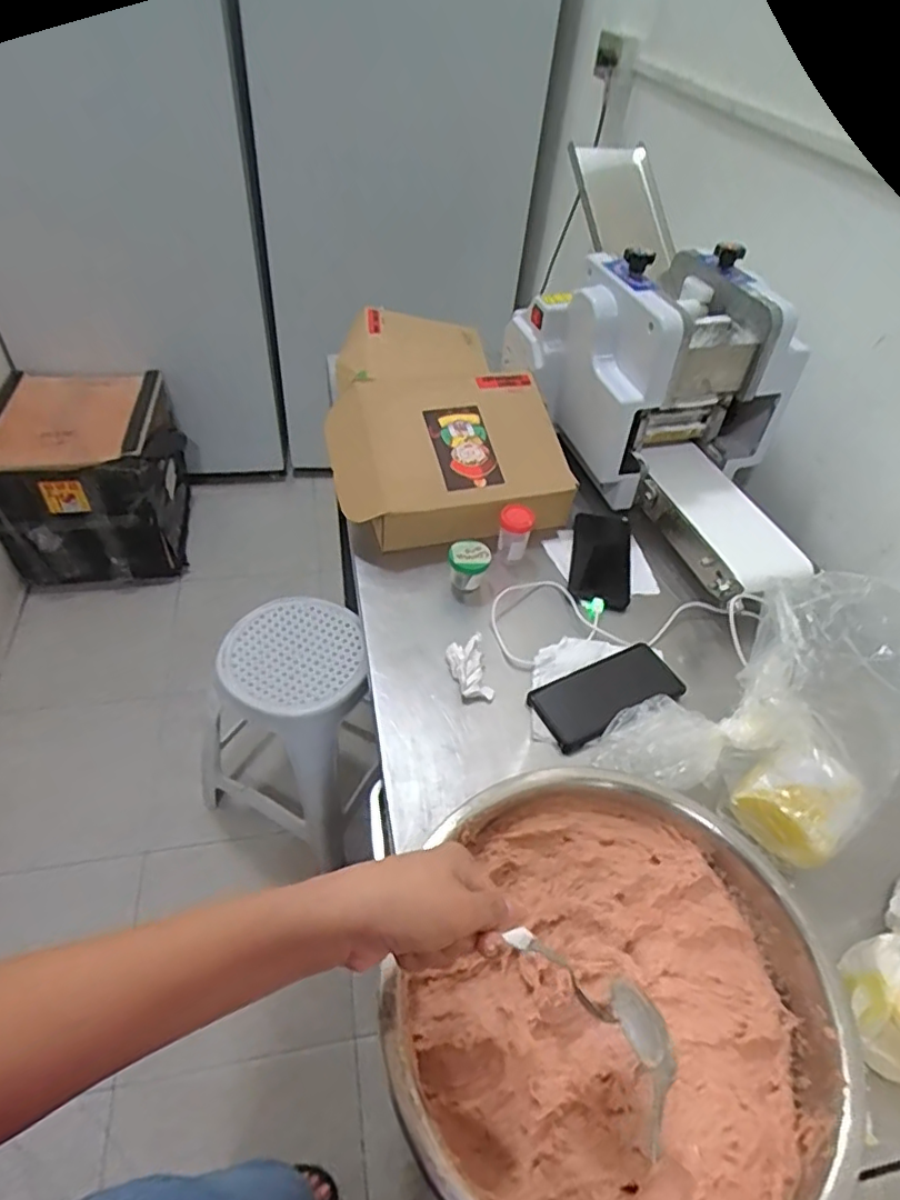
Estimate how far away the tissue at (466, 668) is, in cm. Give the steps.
Edge pixels: (473, 635), (489, 703)
Actual span ~ 7.7 cm
Span in the image = sqrt((489 - 473)**2 + (703 - 635)**2) = 70 px
Focal length ~ 650 px
Distance = focal length * actual span / span in the image = 650 * 7.7 / 70 = 71.5 cm
